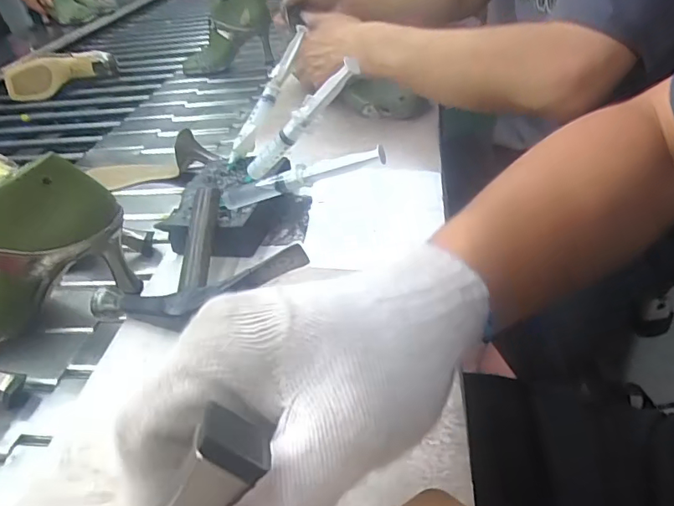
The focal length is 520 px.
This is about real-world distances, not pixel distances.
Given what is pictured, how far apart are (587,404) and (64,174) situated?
491 mm

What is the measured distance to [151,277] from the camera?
1.775 feet

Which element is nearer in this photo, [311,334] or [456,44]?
[311,334]

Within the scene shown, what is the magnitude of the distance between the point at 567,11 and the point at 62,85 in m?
1.022

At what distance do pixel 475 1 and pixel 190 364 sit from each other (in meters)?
0.957

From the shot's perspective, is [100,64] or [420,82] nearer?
[420,82]

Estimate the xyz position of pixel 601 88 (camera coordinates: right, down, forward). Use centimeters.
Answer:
(26.1, -16.2, 51.5)

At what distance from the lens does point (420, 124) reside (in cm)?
66.0

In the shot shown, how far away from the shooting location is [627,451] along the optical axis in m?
0.417

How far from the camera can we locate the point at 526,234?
289 mm

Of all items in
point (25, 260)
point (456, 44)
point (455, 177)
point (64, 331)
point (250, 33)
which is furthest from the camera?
point (250, 33)

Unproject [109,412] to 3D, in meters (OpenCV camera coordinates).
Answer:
(-0.146, 0.103, 0.336)

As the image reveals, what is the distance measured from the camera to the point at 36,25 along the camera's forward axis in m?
1.794

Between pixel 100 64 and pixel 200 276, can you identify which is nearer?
pixel 200 276

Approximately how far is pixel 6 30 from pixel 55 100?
3.160ft

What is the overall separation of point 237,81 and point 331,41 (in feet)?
1.568

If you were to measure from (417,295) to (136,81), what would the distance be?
114.3 centimetres

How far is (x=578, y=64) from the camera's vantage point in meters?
0.489

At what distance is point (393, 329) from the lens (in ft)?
0.612

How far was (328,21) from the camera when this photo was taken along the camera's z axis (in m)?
0.677

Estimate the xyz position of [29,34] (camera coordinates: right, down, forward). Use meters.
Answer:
(-1.069, -0.759, 1.822)

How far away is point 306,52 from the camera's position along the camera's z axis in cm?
67.4

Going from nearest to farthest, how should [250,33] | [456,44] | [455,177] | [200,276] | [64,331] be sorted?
1. [200,276]
2. [64,331]
3. [456,44]
4. [455,177]
5. [250,33]
